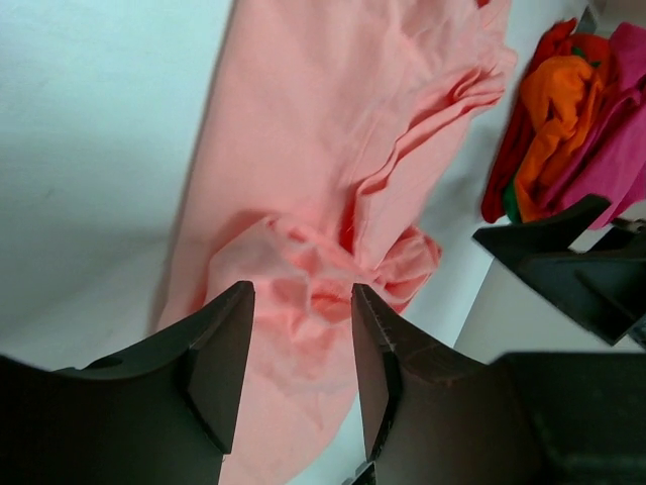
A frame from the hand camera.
### How far is the crumpled pink cloth at x=304, y=274 from the end effector fingertips? A rough figure will do. Spell it out.
Five centimetres

